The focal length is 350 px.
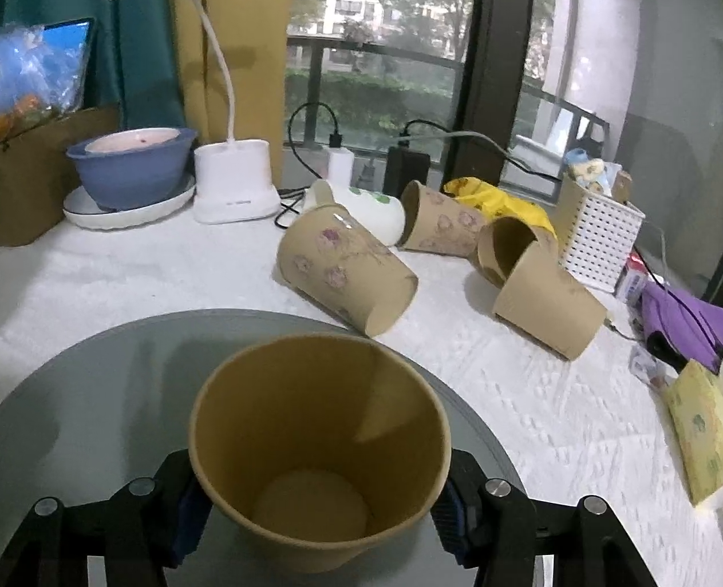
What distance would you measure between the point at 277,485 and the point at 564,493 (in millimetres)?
159

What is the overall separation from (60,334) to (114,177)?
0.634 feet

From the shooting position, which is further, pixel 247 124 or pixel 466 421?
pixel 247 124

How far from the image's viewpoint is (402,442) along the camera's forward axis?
0.352 ft

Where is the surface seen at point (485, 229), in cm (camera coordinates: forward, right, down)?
(34.5, 12.8, -6.8)

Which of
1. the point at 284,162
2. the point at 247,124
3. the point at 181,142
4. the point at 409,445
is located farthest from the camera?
the point at 284,162

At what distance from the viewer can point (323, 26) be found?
44.5cm

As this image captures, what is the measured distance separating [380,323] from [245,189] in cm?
25.2

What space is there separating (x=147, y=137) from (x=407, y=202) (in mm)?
343

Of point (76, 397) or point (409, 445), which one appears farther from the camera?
point (76, 397)

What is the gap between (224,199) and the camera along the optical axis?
14.72 inches

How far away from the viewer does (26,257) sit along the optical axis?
9.69 inches

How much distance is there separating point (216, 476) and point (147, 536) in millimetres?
32

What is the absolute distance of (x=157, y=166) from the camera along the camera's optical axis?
12.47 inches

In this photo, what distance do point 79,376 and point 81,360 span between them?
14 mm

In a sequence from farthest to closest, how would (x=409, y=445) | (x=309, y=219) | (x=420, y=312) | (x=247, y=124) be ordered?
(x=247, y=124) → (x=420, y=312) → (x=309, y=219) → (x=409, y=445)

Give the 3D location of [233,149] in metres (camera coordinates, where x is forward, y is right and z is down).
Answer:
(0.373, -0.146, -0.174)

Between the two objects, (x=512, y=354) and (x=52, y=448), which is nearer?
(x=52, y=448)

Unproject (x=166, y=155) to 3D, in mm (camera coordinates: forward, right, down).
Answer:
(316, -203, -155)

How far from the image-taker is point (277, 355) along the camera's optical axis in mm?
107

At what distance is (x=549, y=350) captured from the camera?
0.861ft

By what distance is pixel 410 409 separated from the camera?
0.104 m

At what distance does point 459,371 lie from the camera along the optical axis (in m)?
0.229
